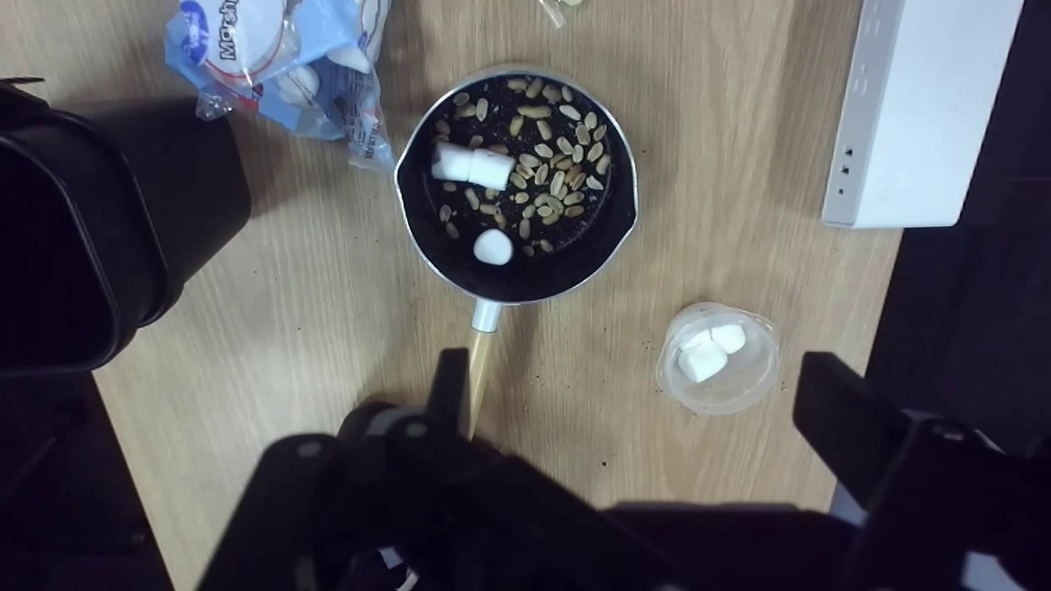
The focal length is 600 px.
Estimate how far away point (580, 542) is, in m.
0.079
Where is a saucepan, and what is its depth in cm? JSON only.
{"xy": [516, 112], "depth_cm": 46.1}
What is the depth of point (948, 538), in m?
0.081
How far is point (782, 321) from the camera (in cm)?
54.5
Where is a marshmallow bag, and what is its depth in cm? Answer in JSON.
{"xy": [275, 58], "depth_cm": 36.9}
